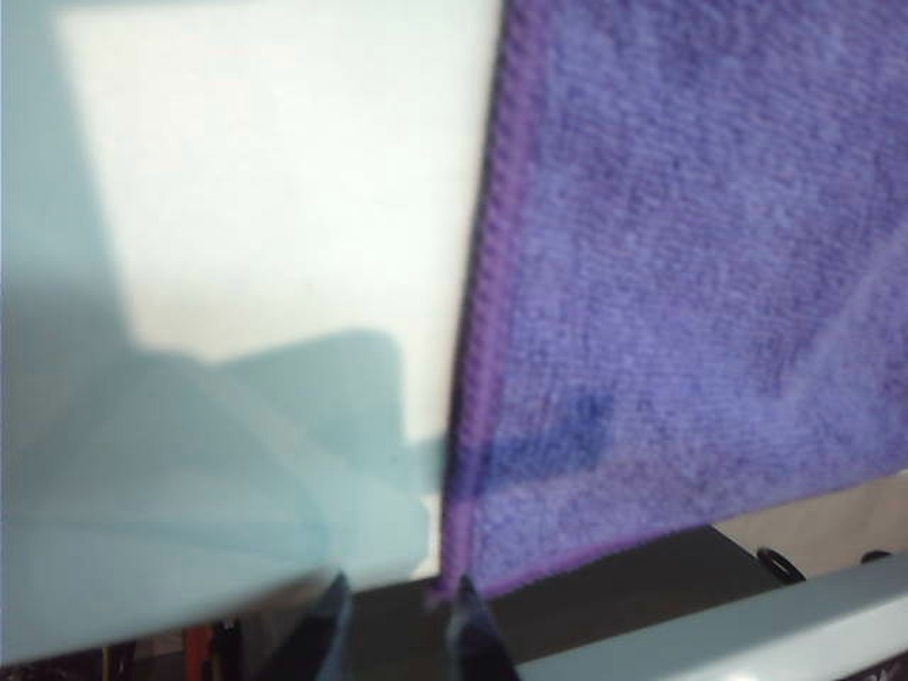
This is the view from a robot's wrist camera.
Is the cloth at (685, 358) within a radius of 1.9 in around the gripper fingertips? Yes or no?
no

